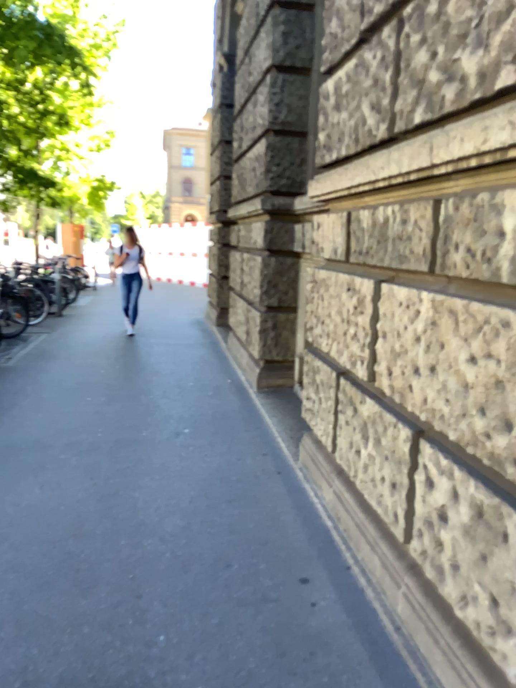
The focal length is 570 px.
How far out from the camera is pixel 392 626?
2117mm

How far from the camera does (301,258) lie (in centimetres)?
475

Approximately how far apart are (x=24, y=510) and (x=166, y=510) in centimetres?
77

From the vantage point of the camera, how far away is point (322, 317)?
3.11m

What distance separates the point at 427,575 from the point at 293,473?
5.43 ft

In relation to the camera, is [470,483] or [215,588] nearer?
[470,483]

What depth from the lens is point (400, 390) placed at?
84.6 inches

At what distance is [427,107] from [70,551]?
2410 mm

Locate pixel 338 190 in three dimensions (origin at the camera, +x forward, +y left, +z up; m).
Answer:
(2.79, -0.39, 0.74)

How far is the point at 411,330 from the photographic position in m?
2.04

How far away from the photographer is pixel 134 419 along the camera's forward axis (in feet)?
14.9

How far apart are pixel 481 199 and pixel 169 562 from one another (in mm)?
1996

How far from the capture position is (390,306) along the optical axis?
2.23 m

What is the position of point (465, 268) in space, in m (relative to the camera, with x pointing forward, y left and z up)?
(1.68, -0.61, 0.22)

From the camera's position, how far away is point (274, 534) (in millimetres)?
2822

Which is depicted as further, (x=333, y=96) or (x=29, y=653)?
(x=333, y=96)

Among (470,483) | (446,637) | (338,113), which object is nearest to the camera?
(470,483)

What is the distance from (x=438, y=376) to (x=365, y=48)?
1573 millimetres

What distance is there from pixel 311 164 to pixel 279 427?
2.21 meters

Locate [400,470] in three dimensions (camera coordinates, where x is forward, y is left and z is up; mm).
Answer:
(2139, -532, -483)

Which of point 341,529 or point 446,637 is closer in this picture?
point 446,637

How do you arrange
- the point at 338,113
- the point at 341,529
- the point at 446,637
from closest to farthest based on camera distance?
the point at 446,637
the point at 341,529
the point at 338,113

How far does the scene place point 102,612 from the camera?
223 cm
